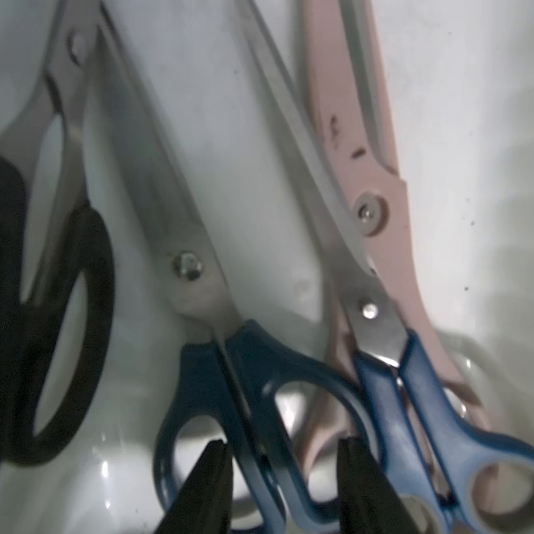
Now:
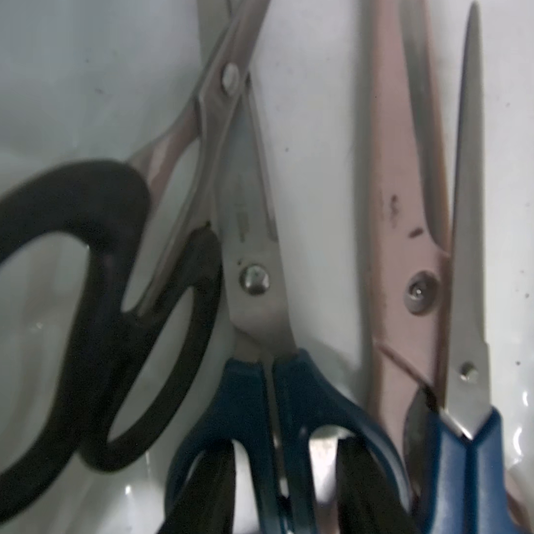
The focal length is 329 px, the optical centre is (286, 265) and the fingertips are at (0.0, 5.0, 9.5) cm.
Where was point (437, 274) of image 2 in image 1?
[384, 195]
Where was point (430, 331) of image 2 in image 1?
[387, 252]
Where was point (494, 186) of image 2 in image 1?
[438, 116]
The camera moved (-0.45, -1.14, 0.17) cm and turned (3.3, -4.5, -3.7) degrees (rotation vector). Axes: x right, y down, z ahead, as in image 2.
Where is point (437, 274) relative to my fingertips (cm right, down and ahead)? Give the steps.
In image 1: (384, 195)
Lens distortion: small, but non-square pixels can throw off triangulation
Estimated depth ≈ 8.6 cm
Right of the camera = (x − centre x) × depth / focal length = (437 − 286) × 8.6 / 329 = 3.9 cm
Down from the camera = (y − centre y) × depth / focal length = (274 − 265) × 8.6 / 329 = 0.2 cm
Offset = (right, down, depth) − fingertips = (3.9, 0.2, 8.6) − (0.0, 5.0, 9.5) = (3.9, -4.8, -0.9) cm
Would closing now pinch that exact spot? no
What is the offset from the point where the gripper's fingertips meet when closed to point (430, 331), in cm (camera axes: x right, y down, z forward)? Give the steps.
In image 1: (387, 252)
Lens distortion: small, but non-square pixels can throw off triangulation
Estimated depth ≈ 8.8 cm
Right of the camera ≈ 3.9 cm
Down from the camera ≈ 1.6 cm
Offset = (right, down, depth) − fingertips = (3.9, 1.6, 8.8) − (0.0, 5.0, 9.5) = (3.9, -3.4, -0.7) cm
Would closing now pinch that exact spot? no
